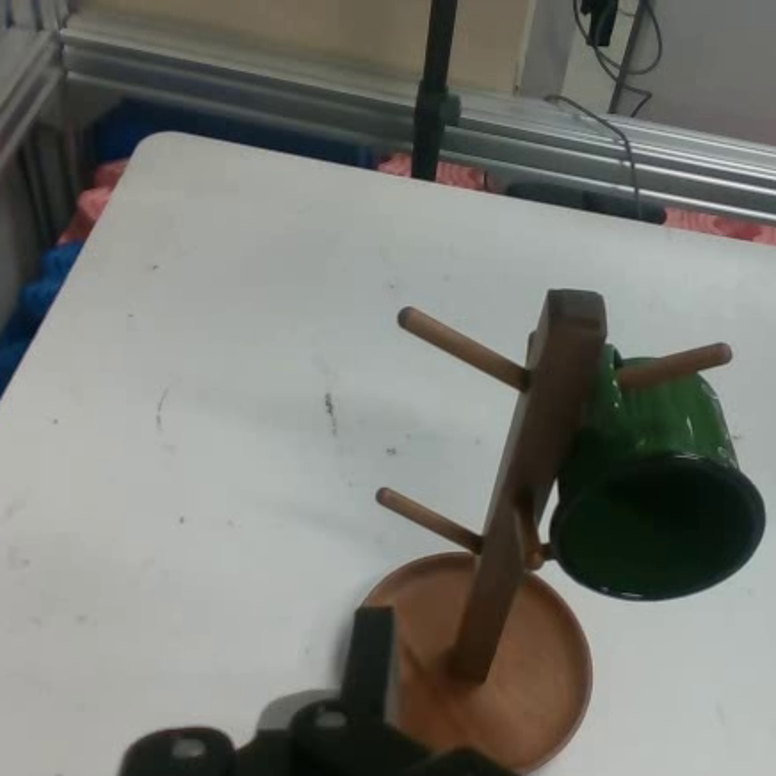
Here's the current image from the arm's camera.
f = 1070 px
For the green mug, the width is 3.4 inches.
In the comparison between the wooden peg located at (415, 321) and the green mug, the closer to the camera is the wooden peg.
